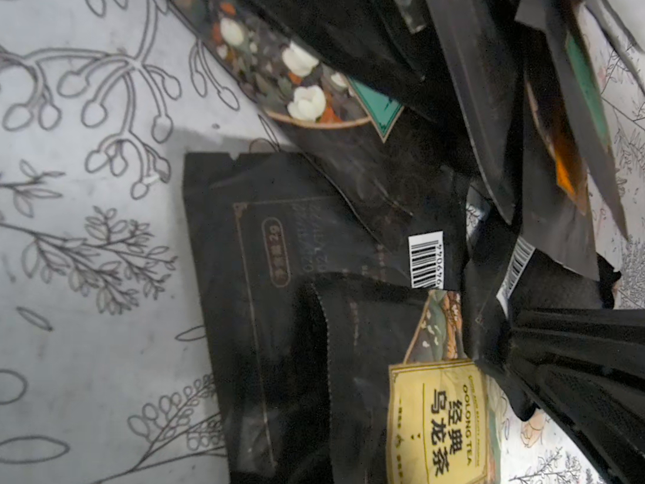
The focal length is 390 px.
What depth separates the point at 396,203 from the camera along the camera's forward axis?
10.7cm

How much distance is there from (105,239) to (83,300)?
0.011 m

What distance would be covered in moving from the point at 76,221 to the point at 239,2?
2.02 inches

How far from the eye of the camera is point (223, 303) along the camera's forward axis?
0.293ft

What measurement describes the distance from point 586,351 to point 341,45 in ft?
0.344

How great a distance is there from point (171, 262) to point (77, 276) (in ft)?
0.053

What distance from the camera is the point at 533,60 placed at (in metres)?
0.115

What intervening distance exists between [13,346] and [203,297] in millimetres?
32

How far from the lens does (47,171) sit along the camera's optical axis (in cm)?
7.7

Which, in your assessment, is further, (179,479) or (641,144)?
(641,144)

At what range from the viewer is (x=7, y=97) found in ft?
0.248

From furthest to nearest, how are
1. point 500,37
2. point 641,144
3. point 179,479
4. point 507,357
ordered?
point 641,144 > point 507,357 > point 500,37 > point 179,479

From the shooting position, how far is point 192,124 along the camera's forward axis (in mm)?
90

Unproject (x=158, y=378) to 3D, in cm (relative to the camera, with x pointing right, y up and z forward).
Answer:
(-3.4, -2.7, 8.3)

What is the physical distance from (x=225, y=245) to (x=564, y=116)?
11.1 centimetres

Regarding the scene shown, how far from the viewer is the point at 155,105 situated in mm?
87

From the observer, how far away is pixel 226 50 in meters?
0.087

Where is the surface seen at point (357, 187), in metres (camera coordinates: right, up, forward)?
(0.009, 0.012, 0.100)

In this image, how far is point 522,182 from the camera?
0.109 meters

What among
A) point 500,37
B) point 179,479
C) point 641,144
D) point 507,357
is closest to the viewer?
point 179,479

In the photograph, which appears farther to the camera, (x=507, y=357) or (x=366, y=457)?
(x=507, y=357)

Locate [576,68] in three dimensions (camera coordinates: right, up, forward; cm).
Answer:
(7.6, 4.8, 11.7)

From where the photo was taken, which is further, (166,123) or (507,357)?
(507,357)
